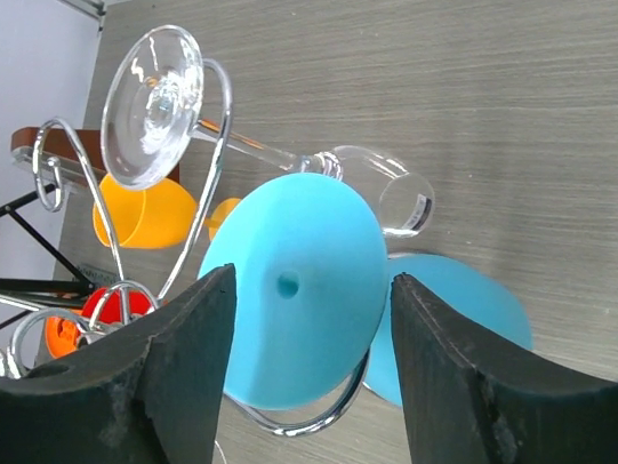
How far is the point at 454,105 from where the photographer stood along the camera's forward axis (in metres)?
0.49

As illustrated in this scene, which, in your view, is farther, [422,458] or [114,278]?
[114,278]

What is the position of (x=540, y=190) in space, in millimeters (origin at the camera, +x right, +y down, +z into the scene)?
(208, -37, 435)

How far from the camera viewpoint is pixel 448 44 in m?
0.50

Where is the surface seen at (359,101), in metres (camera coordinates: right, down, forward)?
(0.057, -0.147, 0.553)

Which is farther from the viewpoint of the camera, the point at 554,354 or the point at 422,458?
the point at 554,354

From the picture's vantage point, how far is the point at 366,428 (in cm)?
49.7

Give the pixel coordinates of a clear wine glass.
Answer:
(157,108)

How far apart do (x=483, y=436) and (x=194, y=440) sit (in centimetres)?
6.1

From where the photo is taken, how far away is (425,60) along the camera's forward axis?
20.26 inches

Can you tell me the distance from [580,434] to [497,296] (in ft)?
0.65

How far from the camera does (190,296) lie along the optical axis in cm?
11.7

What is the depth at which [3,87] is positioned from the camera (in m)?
0.80

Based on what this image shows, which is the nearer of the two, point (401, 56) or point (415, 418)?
point (415, 418)

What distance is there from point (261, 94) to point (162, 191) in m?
0.21

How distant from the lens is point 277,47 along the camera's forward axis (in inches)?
24.89

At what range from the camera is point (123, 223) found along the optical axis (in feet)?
1.71

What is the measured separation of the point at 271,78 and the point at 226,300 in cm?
54.2
